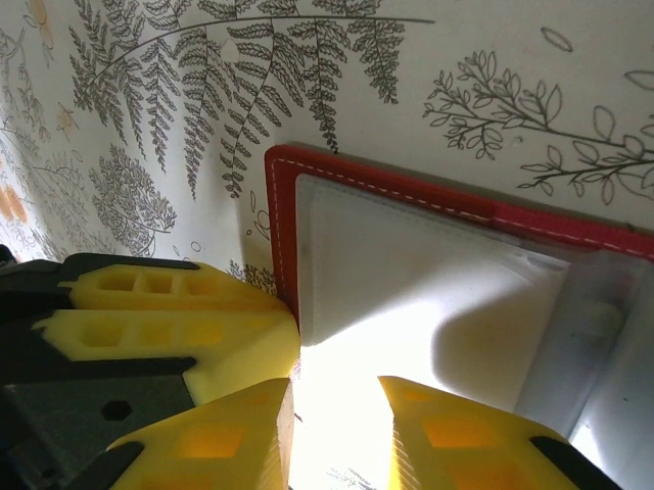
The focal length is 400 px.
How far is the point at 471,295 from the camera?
0.083 m

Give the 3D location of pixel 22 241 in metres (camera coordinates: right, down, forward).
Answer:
(-0.254, -0.003, 0.326)

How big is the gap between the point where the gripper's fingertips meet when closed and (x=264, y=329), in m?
0.029

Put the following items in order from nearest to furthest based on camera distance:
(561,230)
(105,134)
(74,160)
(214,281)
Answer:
1. (561,230)
2. (214,281)
3. (105,134)
4. (74,160)

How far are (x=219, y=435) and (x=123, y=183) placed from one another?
0.138 metres

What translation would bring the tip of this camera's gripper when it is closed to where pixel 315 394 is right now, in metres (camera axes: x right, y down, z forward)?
(-0.006, 0.016, 0.043)

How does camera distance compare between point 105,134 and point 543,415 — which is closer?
point 543,415

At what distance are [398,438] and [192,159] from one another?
0.108 m

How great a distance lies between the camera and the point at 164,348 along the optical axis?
9.5cm

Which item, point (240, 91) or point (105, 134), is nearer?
point (240, 91)

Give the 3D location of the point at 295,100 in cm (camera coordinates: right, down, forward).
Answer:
(-0.8, -3.5, 9.8)

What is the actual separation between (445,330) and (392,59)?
0.194 feet

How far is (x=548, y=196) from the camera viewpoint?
0.233 feet

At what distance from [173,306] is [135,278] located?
0.019 metres

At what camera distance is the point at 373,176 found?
0.089 m

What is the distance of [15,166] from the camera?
0.260 metres

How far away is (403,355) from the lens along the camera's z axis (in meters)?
0.102

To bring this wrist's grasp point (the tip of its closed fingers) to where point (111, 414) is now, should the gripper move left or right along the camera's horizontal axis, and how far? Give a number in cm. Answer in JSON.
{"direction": "left", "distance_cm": 5.0}

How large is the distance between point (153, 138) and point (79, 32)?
0.170ft

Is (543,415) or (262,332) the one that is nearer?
(543,415)

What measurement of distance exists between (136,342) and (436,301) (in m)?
0.071

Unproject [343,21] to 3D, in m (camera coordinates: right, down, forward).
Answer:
(0.003, -0.046, 0.082)

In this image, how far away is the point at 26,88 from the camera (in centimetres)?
20.1

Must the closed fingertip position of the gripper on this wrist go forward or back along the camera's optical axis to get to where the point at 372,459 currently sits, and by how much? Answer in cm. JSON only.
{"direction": "forward", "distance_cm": 3.7}

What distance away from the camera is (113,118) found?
15.7cm

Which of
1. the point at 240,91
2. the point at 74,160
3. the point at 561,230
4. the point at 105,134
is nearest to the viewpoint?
the point at 561,230

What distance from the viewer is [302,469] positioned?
16.8cm
